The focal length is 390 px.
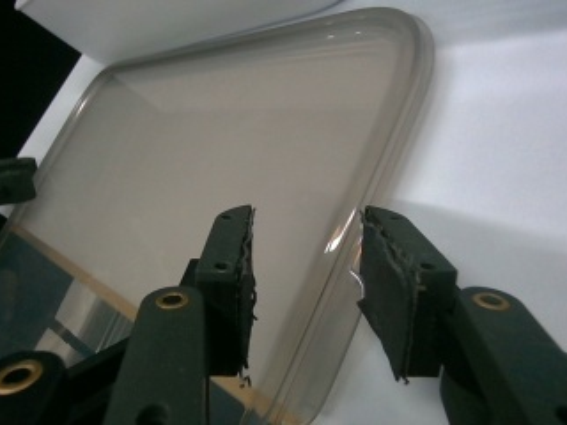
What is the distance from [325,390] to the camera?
0.340ft

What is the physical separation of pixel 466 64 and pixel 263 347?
111 mm

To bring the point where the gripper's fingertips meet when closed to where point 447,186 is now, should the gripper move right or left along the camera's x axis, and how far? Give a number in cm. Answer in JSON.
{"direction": "right", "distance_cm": 4.0}

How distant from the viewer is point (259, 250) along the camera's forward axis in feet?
0.450

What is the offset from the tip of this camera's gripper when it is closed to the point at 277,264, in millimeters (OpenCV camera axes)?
(-8, 10, 21)

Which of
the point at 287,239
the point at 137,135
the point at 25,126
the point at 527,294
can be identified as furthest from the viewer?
the point at 25,126

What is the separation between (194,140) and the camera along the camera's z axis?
0.670 feet

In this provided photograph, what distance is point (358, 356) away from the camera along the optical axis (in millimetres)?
103

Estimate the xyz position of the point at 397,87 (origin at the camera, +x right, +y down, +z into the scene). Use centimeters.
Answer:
(3.9, -4.3, 13.4)

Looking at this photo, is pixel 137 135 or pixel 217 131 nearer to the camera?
pixel 217 131

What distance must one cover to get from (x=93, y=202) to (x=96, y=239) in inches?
1.29

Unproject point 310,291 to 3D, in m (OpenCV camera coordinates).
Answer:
(0.008, 0.024, 0.119)

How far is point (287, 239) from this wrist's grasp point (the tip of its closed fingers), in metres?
0.023

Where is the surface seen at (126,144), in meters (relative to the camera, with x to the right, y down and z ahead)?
(-0.104, -0.045, 0.251)

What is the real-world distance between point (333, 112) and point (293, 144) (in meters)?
0.020

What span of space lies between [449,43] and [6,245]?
0.336 meters

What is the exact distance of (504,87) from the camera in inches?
4.43

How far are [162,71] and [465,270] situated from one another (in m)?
0.239

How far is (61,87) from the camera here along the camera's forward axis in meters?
0.424

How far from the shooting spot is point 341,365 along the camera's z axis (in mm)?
104

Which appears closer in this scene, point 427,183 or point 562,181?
point 562,181

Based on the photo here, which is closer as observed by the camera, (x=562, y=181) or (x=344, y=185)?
(x=562, y=181)

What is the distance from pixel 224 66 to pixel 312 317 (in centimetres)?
15.7

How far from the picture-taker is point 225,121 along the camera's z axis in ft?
0.633

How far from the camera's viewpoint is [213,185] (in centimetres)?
18.0

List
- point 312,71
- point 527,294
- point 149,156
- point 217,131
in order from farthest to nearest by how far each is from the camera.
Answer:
point 149,156 > point 217,131 > point 312,71 > point 527,294

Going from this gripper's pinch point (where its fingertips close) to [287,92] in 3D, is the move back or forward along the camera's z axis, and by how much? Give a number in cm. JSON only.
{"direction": "forward", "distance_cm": 5.9}
